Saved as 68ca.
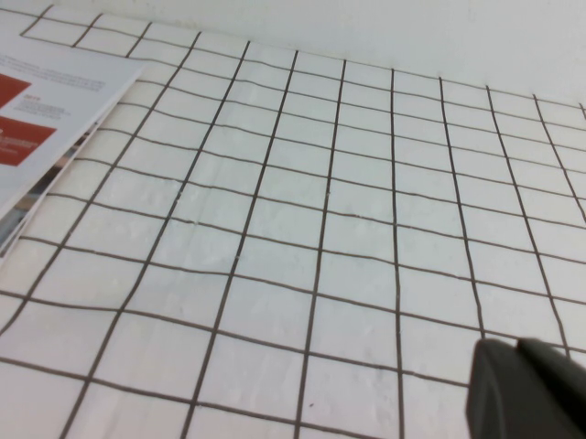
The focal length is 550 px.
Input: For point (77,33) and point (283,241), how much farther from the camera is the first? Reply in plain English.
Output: The front-to-back separation from point (283,241) back to point (77,33) is 162 mm.
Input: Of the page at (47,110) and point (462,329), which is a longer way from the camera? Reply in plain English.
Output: Of the pair the page at (47,110) and point (462,329), the one farther out is the page at (47,110).
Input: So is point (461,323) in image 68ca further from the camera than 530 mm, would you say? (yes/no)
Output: no
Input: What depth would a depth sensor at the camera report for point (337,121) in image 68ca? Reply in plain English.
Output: Relative to the camera, point (337,121) in image 68ca sits at a depth of 470 mm.
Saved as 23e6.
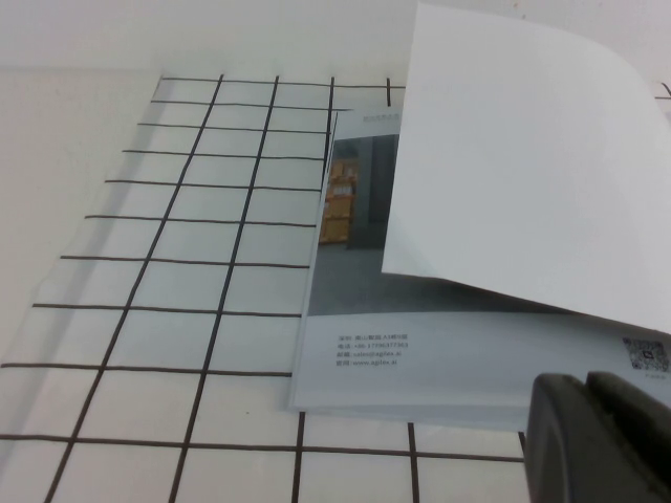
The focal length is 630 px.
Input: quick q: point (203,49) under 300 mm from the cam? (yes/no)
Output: no
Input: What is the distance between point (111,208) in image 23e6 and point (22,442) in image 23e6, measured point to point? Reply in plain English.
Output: The straight-line distance between point (111,208) in image 23e6 and point (22,442) in image 23e6 is 179 mm.
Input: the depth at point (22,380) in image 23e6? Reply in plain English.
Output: The estimated depth of point (22,380) in image 23e6 from the camera is 314 mm.
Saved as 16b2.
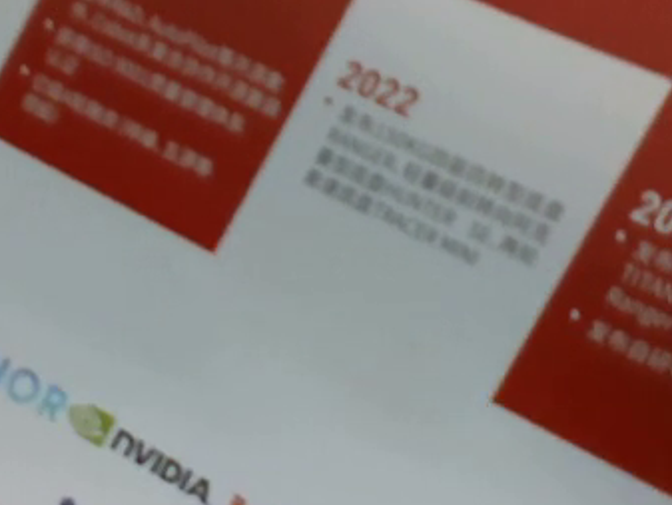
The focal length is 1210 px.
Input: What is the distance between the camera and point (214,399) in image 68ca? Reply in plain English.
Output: The range from the camera to point (214,399) in image 68ca is 260 mm.
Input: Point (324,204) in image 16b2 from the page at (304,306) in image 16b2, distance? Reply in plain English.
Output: As the crow flies, point (324,204) in image 16b2 to the page at (304,306) in image 16b2 is 16 mm.
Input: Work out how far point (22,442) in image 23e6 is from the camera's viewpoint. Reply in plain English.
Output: The depth of point (22,442) in image 23e6 is 288 mm.
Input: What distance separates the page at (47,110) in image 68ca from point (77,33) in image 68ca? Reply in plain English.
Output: Straight-line distance, the page at (47,110) in image 68ca to point (77,33) in image 68ca: 146 mm.
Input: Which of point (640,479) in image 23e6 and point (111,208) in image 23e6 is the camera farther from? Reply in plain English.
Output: Of point (640,479) in image 23e6 and point (111,208) in image 23e6, the one farther from the camera is point (111,208) in image 23e6.
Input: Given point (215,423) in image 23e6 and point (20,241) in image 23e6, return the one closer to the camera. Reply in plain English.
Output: Weighing point (215,423) in image 23e6 against point (20,241) in image 23e6 for camera distance, the nearer is point (215,423) in image 23e6.
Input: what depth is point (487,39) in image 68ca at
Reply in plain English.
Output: The distance from the camera to point (487,39) in image 68ca is 532 mm.
